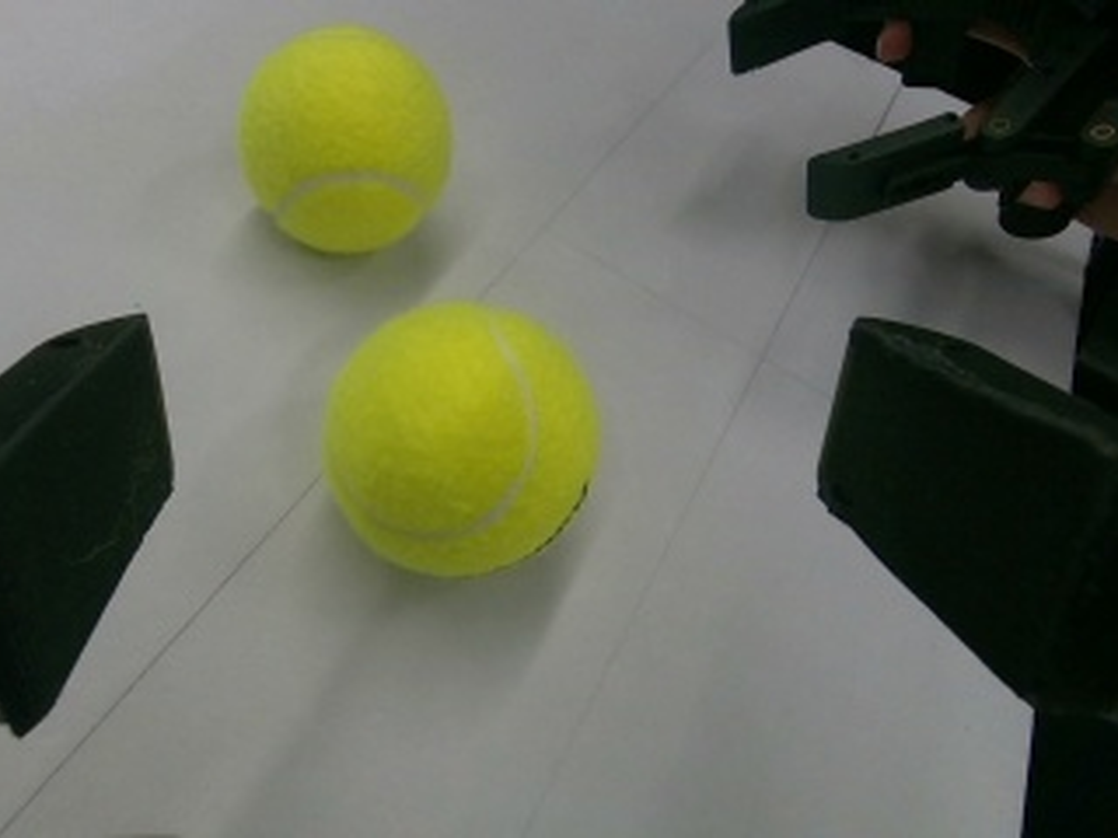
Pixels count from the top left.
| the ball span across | 63 mm |
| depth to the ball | 156 mm |
